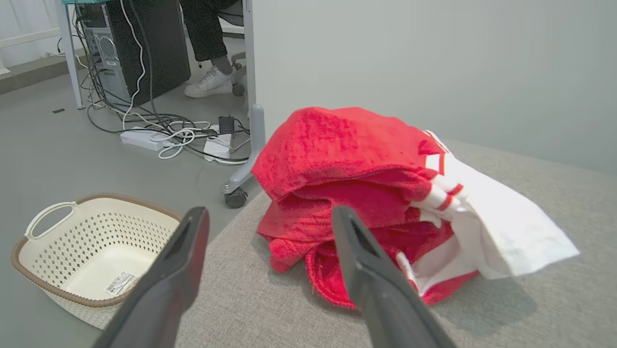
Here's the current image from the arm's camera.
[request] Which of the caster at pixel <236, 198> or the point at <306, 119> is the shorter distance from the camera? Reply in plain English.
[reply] The point at <306, 119>.
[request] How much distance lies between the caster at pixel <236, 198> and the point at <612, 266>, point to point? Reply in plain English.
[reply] About 758 mm apart.
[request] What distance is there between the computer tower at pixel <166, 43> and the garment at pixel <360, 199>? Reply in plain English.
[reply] Best guess: 1639 mm.
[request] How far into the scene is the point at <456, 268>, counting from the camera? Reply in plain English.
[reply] 219 mm from the camera.
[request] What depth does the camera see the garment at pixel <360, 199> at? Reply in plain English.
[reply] Roughly 198 mm.
